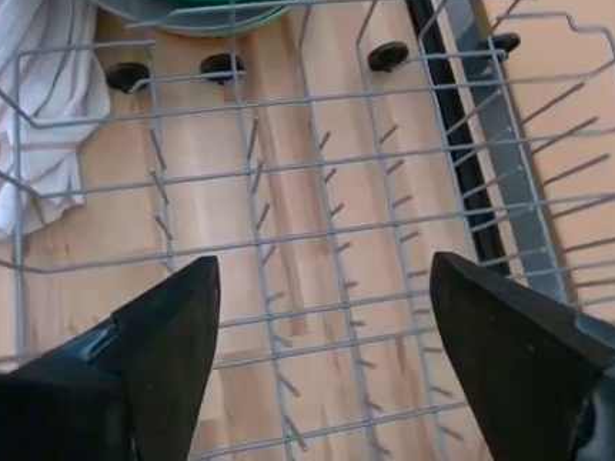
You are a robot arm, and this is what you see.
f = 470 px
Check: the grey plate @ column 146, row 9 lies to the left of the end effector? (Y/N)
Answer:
Y
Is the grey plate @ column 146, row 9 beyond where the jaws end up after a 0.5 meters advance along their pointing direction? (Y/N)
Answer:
N
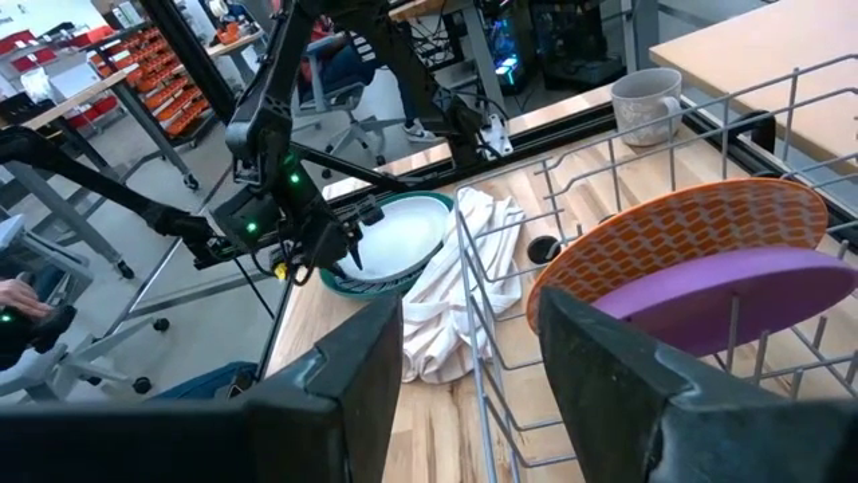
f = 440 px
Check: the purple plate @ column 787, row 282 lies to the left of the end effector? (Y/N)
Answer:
N
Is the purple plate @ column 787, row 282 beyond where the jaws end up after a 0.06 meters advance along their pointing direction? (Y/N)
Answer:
Y
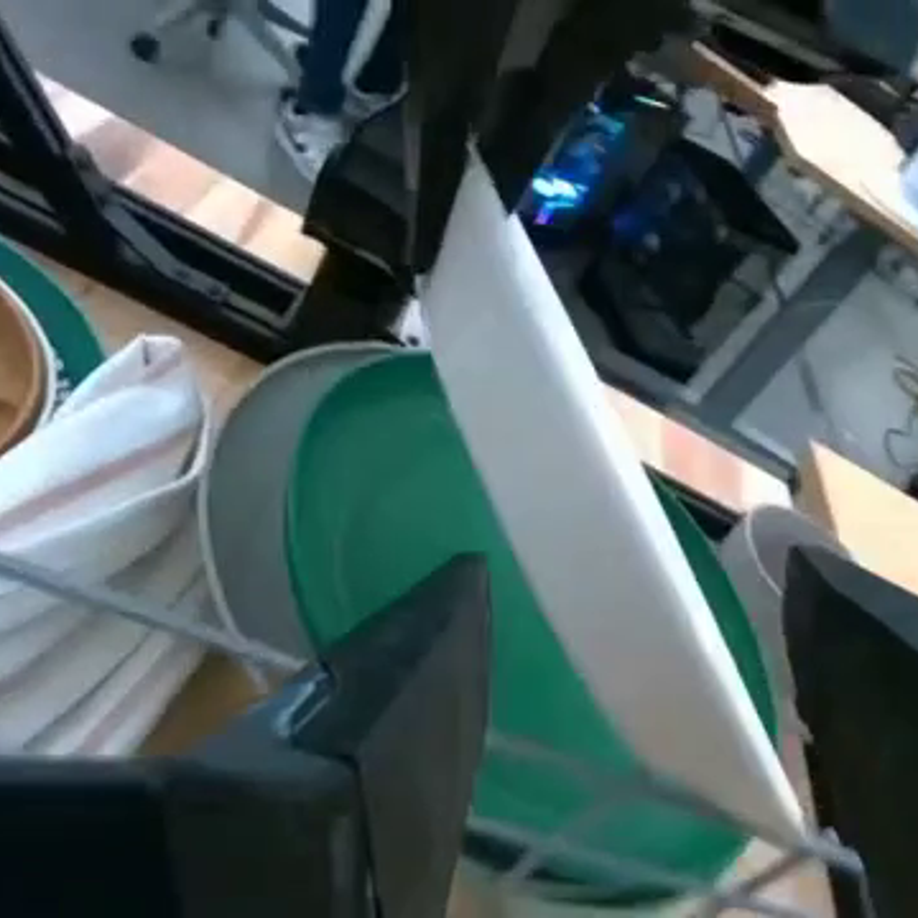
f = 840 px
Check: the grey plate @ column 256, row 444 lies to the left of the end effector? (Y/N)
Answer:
Y
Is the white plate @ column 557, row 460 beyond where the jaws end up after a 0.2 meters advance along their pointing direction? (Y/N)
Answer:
N
